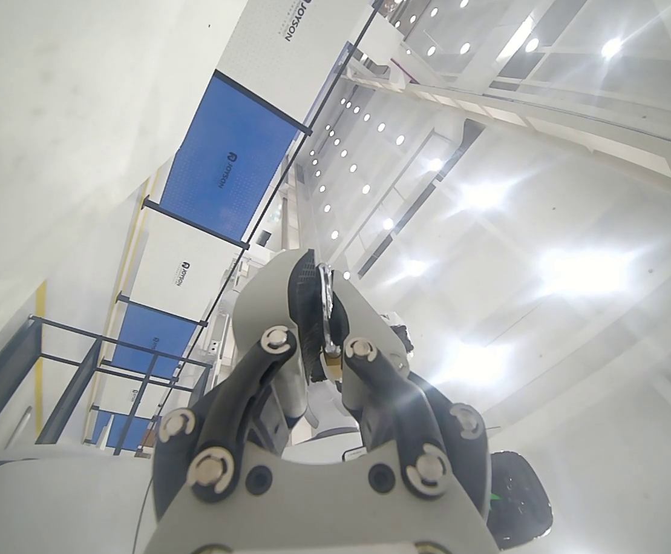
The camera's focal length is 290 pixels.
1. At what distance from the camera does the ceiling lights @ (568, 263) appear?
Close to 4.351 m.
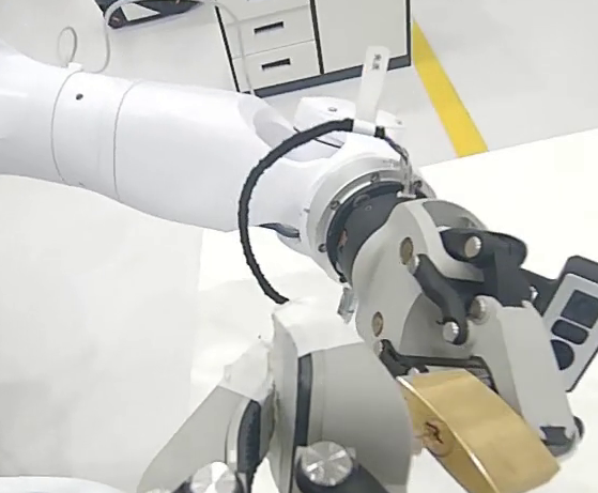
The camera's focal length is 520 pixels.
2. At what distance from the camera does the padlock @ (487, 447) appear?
Close to 0.150 m.
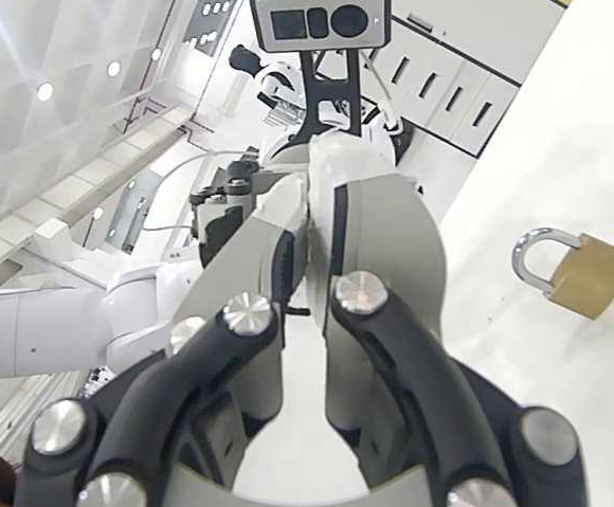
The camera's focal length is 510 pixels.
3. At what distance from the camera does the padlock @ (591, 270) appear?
Close to 0.300 m.
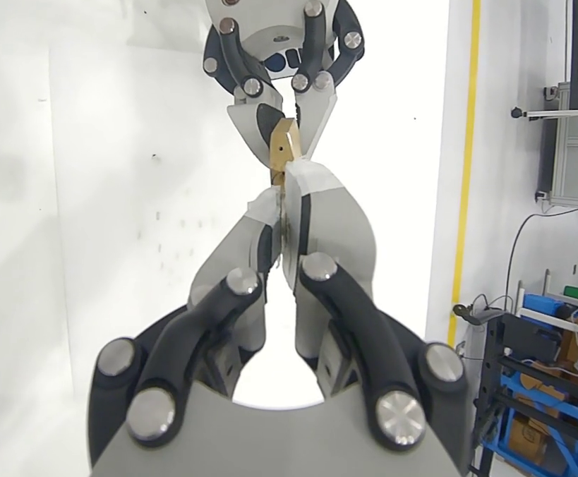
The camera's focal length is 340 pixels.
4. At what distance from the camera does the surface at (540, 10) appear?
Close to 2.552 m.
